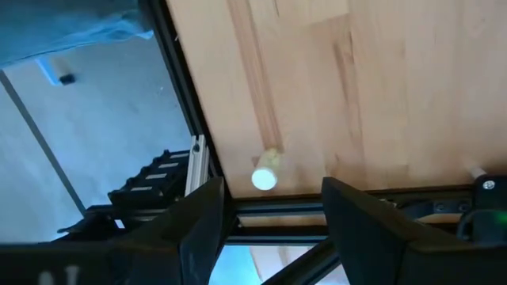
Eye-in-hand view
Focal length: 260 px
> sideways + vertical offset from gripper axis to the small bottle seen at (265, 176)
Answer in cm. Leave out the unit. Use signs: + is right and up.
0.3, -7.8
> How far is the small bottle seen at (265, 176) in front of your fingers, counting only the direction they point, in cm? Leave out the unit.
15.2
